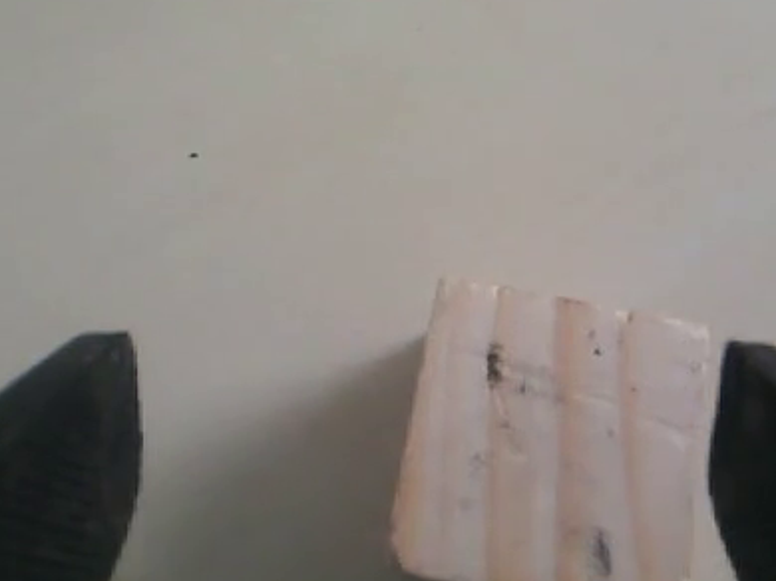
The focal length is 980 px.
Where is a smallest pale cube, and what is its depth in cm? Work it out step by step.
Location: (546, 482)
Opposite edges: (411, 425), (695, 479)
Size in the image = √((695 − 411)² + (479 − 425)²) = 289 px
Physical size ≈ 4.8 cm
Distance from the camera = focal length × physical size ÷ size in the image = 980 × 4.8 ÷ 289 = 16.3 cm
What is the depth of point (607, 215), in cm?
23.0
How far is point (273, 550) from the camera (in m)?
0.206
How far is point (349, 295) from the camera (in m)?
0.225
